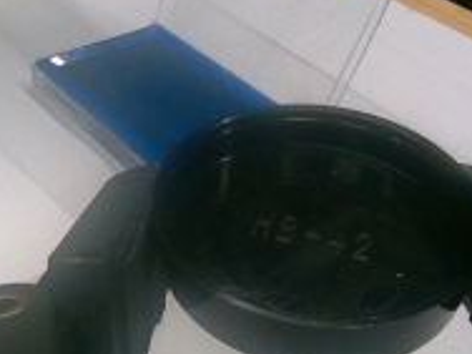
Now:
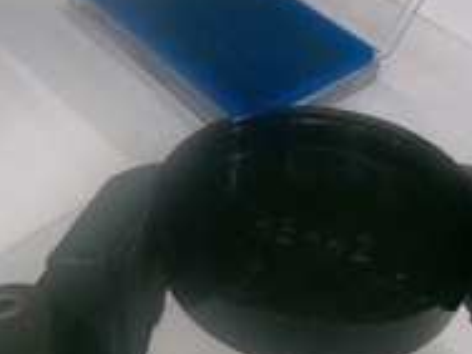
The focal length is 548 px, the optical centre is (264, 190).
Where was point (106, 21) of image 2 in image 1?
[67, 102]
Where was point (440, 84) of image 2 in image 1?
hidden
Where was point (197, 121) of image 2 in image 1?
hidden
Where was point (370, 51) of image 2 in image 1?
hidden
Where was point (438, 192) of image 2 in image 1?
on the gripper
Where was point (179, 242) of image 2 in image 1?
on the gripper
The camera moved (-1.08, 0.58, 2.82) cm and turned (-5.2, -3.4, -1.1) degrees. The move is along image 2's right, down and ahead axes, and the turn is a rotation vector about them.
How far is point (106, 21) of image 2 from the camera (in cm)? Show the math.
In image 1: (67, 102)
Lens distortion: small
With the camera's turn undone = (67, 102) rotated by (5.2, 3.4, 1.1) degrees = (102, 49)
Disparity in y = 49 − 21 = 28 px
Pixels from centre = 49 − 190 = -141 px
Depth = (focal length × move down − pixels from centre × move ahead) ÷ disparity = (548 × 0.58 − (-141) × 2.82) ÷ 28 = (317.84 − (-397.62)) ÷ 28 = 715.46 ÷ 28 = 25.6 cm
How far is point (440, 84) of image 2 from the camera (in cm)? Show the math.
In image 1: hidden, so can't triangulate
Depth ≈ 27.3 cm
